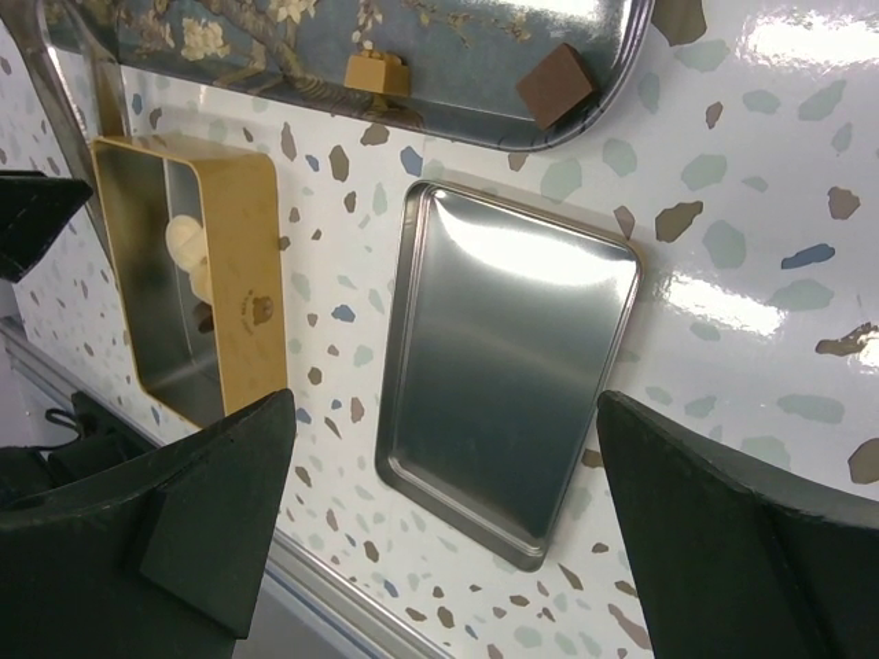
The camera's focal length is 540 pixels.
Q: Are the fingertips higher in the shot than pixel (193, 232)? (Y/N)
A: N
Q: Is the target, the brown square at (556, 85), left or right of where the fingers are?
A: Right
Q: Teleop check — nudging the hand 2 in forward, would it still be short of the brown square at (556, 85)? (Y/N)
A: Y
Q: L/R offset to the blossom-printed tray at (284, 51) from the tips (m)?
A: 0.086 m left
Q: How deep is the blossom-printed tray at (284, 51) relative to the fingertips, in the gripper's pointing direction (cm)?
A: ~21.5 cm
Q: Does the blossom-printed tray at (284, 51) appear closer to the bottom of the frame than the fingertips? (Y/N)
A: N
